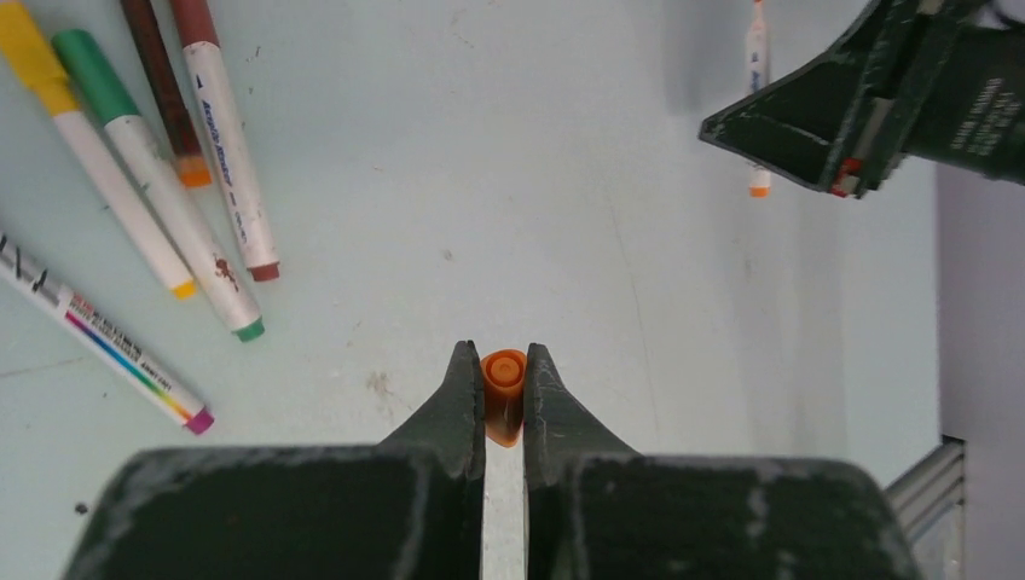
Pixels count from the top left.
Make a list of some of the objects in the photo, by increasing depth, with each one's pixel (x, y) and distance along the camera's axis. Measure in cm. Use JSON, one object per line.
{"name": "green marker", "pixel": [77, 51], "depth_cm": 17.6}
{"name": "yellow marker", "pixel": [90, 133], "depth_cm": 17.9}
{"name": "pink marker", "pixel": [65, 306], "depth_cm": 18.2}
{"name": "brown marker", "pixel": [190, 166], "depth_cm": 19.7}
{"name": "red marker", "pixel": [232, 166], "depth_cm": 20.1}

